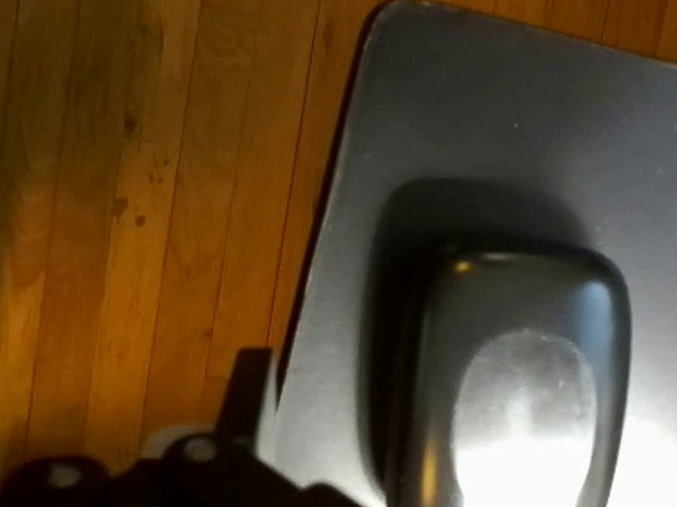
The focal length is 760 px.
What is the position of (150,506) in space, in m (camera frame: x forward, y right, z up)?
(0.109, -0.028, -0.037)

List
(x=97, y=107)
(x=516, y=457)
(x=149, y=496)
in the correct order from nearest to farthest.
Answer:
(x=149, y=496)
(x=516, y=457)
(x=97, y=107)

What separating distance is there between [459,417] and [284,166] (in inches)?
27.88

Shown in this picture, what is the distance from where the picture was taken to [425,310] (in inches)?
7.72

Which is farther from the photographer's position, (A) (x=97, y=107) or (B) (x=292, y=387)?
(A) (x=97, y=107)

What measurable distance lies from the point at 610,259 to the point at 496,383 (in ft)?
0.19

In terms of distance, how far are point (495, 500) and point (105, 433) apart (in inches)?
30.68

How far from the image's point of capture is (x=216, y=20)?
858mm

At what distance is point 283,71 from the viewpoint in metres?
0.87

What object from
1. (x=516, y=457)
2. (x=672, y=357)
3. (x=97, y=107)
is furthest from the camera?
(x=97, y=107)

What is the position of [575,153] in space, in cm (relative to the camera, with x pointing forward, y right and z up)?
(21.6, 6.6, 2.8)

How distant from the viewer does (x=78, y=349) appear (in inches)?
34.60

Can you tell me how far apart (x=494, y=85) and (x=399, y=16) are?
0.105ft

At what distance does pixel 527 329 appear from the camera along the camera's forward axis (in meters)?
0.19

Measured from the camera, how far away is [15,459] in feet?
2.90

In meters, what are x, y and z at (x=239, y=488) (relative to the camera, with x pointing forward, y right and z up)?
(0.104, -0.014, -0.033)

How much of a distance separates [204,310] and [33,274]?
197 mm

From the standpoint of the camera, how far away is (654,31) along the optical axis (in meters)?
0.90

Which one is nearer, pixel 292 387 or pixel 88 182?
pixel 292 387

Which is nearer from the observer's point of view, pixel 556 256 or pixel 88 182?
pixel 556 256

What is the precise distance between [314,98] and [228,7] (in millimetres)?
135

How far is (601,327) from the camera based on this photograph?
19.3 centimetres

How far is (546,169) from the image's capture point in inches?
8.49
